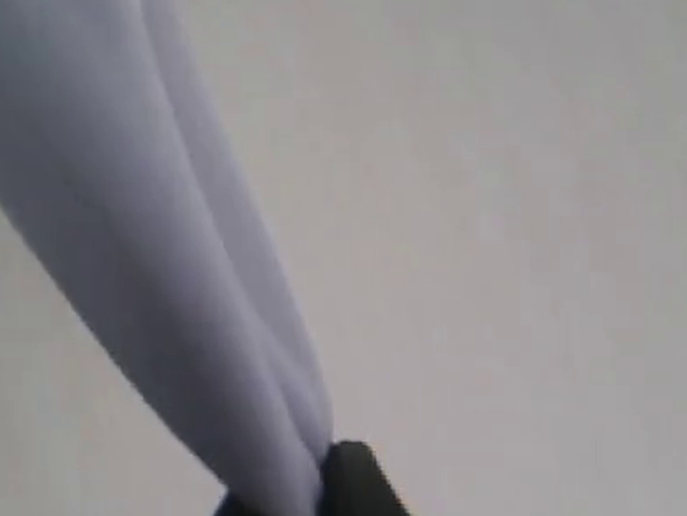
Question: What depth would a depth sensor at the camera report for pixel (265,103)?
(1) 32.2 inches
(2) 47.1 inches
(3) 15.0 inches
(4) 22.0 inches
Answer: 3

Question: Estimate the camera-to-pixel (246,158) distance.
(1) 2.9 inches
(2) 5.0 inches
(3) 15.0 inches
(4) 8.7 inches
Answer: 3

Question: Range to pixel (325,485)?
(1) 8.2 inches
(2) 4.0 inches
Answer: 2

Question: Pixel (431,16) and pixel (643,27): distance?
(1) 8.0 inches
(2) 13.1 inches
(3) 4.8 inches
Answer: 3

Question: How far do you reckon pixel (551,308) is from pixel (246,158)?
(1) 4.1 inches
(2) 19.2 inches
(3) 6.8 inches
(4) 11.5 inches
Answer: 3

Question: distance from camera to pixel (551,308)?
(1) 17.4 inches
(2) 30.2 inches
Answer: 1

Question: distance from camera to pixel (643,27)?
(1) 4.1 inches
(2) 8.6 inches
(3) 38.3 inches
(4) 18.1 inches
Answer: 4

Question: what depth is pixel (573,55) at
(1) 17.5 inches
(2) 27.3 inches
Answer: 1

